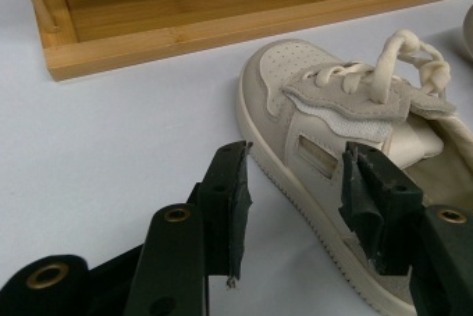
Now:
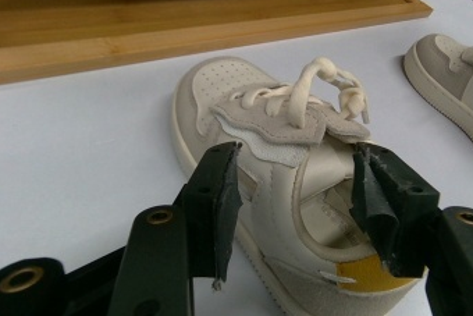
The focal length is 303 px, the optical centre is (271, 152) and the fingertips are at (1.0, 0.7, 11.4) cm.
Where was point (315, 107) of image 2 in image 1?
[395, 83]
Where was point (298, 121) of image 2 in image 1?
[381, 96]
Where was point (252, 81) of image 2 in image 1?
[319, 61]
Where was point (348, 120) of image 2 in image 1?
[430, 95]
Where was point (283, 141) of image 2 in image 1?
[364, 117]
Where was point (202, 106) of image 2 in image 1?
[272, 87]
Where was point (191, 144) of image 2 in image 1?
[261, 125]
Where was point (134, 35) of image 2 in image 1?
[196, 24]
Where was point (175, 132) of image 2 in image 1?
[244, 115]
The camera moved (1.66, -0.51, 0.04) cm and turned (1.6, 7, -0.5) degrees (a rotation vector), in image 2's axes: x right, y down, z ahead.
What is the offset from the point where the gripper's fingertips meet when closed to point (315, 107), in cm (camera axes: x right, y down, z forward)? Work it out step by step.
In image 1: (395, 83)
Lens distortion: small
Corrected for the turn = (395, 83) rotated by (-1.6, -7, 0.5) degrees = (354, 95)
Disparity in x = 354 - 315 = 39 px
Pixels from centre = 354 - 271 = 83 px
Depth = (focal length · move right - pixels from centre · move ahead) / disparity = (303 · 1.66 - 83 · 0.04) / 39 = (502.98 - 3.32) / 39 = 499.66 / 39 = 12.8 cm
Right of the camera = (x - centre x) · depth / focal length = (315 - 271) · 12.8 / 303 = 1.9 cm
Down from the camera = (y - centre y) · depth / focal length = (107 - 152) · 12.8 / 303 = -1.9 cm
Offset = (right, down, depth) - fingertips = (1.9, -1.9, 12.8) - (1.0, 0.7, 11.4) = (0.9, -2.6, 1.4) cm
Between the fingers? no
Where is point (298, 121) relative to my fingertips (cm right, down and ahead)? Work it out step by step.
In image 1: (381, 96)
Lens distortion: small
Corrected for the turn = (381, 96) rotated by (-1.6, -7, 0.5) degrees = (341, 107)
Disparity in x = 341 - 298 = 43 px
Pixels from centre = 341 - 271 = 70 px
Depth = (focal length · move right - pixels from centre · move ahead) / disparity = (303 · 1.66 - 70 · 0.04) / 43 = (502.98 - 2.8) / 43 = 500.18 / 43 = 11.6 cm
Right of the camera = (x - centre x) · depth / focal length = (298 - 271) · 11.6 / 303 = 1.0 cm
Down from the camera = (y - centre y) · depth / focal length = (121 - 152) · 11.6 / 303 = -1.2 cm
Offset = (right, down, depth) - fingertips = (1.0, -1.2, 11.6) - (1.0, 0.7, 11.4) = (0.0, -1.9, 0.2) cm
Between the fingers? maybe
